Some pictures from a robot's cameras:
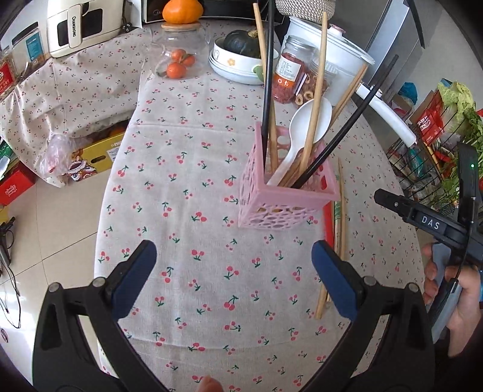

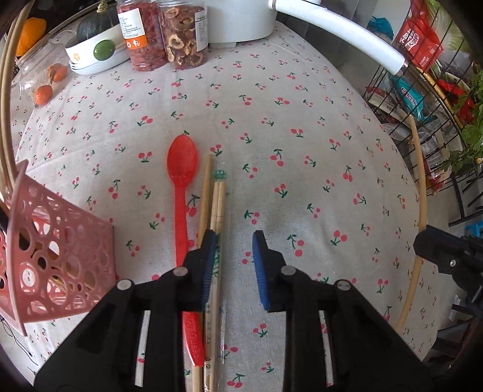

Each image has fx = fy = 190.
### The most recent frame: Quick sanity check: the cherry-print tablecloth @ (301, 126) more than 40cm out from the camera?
No.

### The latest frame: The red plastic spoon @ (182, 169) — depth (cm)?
The depth is 14.7cm.

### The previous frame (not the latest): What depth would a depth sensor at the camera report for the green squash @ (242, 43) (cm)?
Depth: 30.1cm.

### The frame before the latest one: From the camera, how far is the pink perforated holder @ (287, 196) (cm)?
Close to 14.0cm.

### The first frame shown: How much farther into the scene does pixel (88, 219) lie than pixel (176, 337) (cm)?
Around 32.1cm deeper.

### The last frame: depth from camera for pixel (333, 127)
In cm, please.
That's 18.1cm.

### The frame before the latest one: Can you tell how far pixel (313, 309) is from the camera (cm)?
Around 17.8cm.

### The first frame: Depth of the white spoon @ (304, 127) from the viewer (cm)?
15.5cm.

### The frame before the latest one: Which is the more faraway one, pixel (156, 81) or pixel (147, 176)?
Pixel (156, 81).

